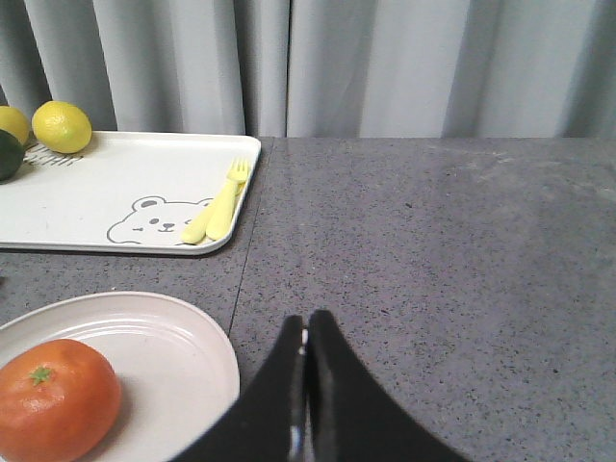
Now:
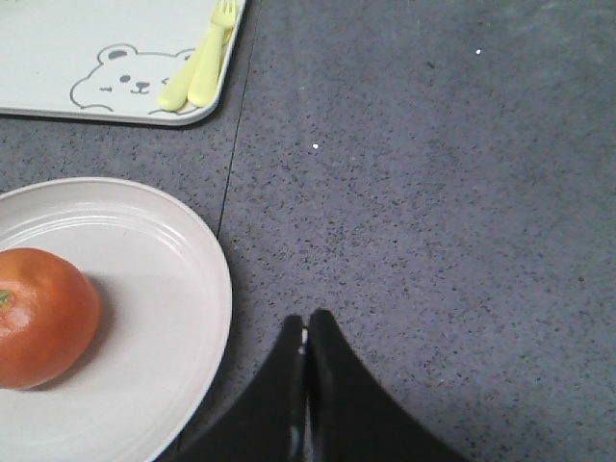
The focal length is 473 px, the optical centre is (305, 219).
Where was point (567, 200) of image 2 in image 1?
[536, 306]
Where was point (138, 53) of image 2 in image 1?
[166, 202]
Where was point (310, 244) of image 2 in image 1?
hidden
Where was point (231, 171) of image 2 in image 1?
[240, 289]
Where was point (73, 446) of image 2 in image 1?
out of view
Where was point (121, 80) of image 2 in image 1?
[151, 222]
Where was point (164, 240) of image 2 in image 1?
[180, 343]
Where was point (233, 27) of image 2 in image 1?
[245, 181]
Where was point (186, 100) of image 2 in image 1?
[204, 235]
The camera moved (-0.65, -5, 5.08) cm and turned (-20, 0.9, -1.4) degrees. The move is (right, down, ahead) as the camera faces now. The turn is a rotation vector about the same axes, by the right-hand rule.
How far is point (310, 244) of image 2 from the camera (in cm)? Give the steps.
Same point in image 1: hidden, so can't triangulate
Estimated depth: about 32.2 cm
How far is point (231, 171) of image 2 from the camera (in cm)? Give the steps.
Same point in image 1: (240, 289)
Lens distortion: small
Corrected for the turn = (240, 289) rotated by (20, -0.9, 1.4) degrees = (232, 120)
Disparity in y = 120 - 171 = -51 px
Pixels from centre = 120 - 219 = -99 px
Depth = (focal length * move down - pixels from centre * move ahead) / disparity = (473 * (-5) - (-99) * 5.08) / (-51) = (-2365 - (-502.92)) / (-51) = -1862.08 / (-51) = 36.5 cm
